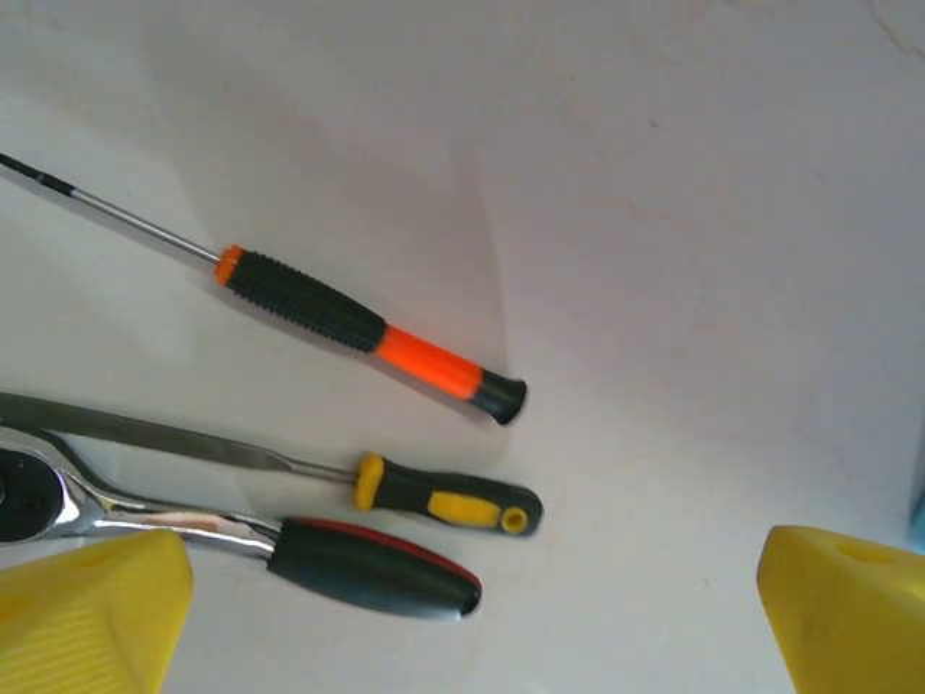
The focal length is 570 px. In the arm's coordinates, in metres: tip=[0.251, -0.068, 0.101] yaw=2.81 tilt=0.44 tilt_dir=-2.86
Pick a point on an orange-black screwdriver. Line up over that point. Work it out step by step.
Orange-black screwdriver: at (362, 326)
Where the gripper would land: (368, 410)
Error right in the picture ≈ -0.002 m
Error up in the picture ≈ 0.028 m
Picture right, in the arm's axes = (cos(yaw), sin(yaw)) = (cos(2.81), sin(2.81)) = (-0.946, 0.326)
Picture up, in the arm's axes = (-sin(yaw), cos(yaw)) = (-0.326, -0.946)
Move = error right × picture right + error up × picture up = -0.002 × (-0.946, 0.326) + 0.028 × (-0.326, -0.946) = (-0.007, -0.027) m
Goal = tip + move = (0.251, -0.068) + (-0.007, -0.027) = (0.244, -0.095) m
Length of the move = √((-0.007)² + (-0.027)²) = 0.028 m
Lined up to begin with (within 0.02 m)? 0.028 ≥ 0.02, so no
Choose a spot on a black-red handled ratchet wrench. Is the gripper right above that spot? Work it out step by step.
Black-red handled ratchet wrench: at (370, 567)
Where the gripper would land: (368, 410)
Error right in the picture ≈ -0.005 m
Error up in the picture ≈ -0.044 m
Picture right, in the arm's axes = (cos(yaw), sin(yaw)) = (cos(2.81), sin(2.81)) = (-0.946, 0.326)
Picture up, in the arm's axes = (-sin(yaw), cos(yaw)) = (-0.326, -0.946)
Move = error right × picture right + error up × picture up = -0.005 × (-0.946, 0.326) + (-0.044) × (-0.326, -0.946) = (0.019, 0.040) m
Goal = tip + move = (0.251, -0.068) + (0.019, 0.040) = (0.270, -0.028) m
Length of the move = √(0.019² + 0.040²) = 0.044 m
Lined up (within 0.02 m)? 0.044 ≥ 0.02, so no
